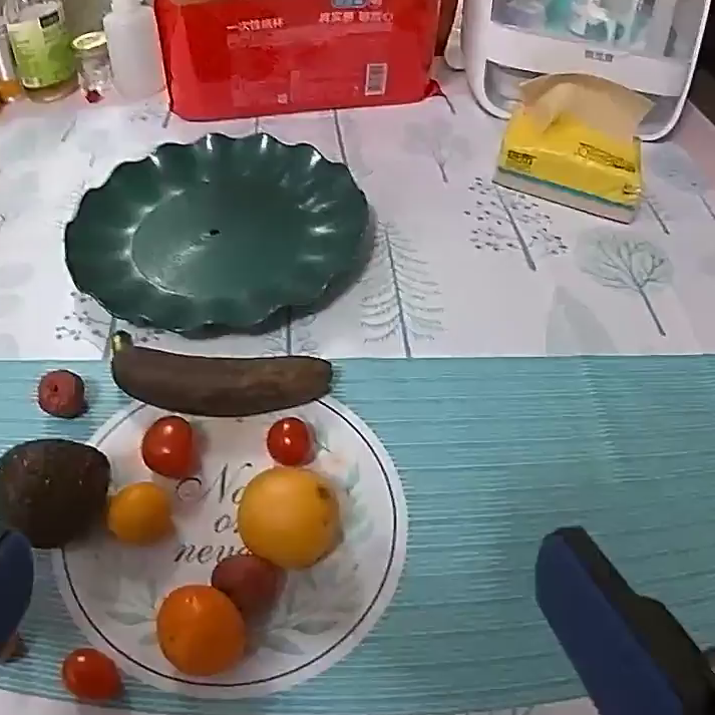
Operator: Between saying the scalloped dark-green fruit plate located at column 207, row 236 is on the photo's right and saying it is on the photo's left, which is accurate, the first or the second?
1. the first
2. the second
Robot: 2.
Operator: Does reaching the big yellow fruit located at column 290, row 506 with the camera take a longer move than reaching the red package located at column 318, row 49?
1. yes
2. no
Robot: 2.
